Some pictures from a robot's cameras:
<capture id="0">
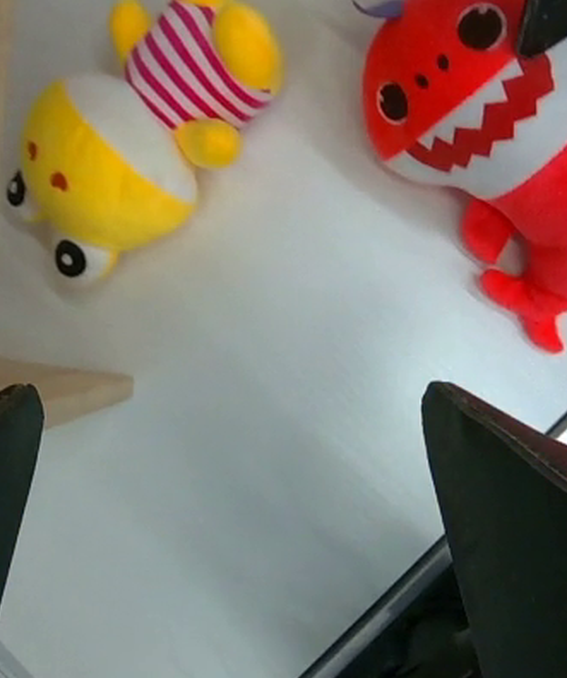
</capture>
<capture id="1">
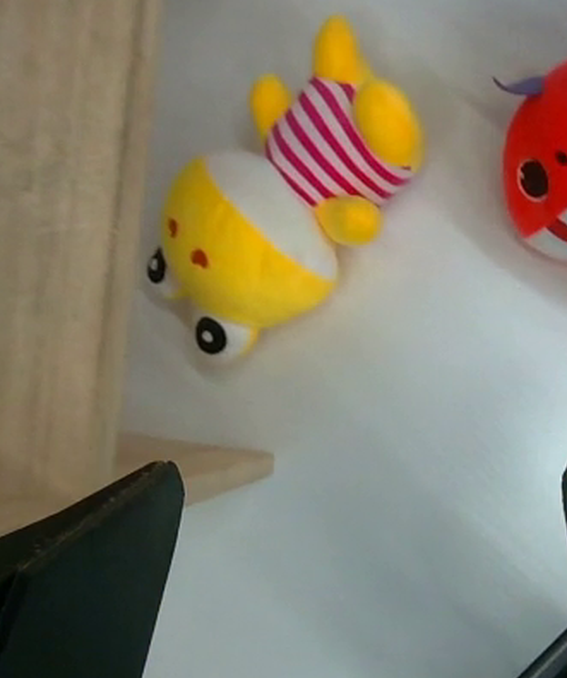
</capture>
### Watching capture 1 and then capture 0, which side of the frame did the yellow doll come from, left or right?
Right.

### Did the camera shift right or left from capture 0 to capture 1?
Left.

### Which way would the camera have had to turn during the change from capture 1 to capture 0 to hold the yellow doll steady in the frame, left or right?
Left.

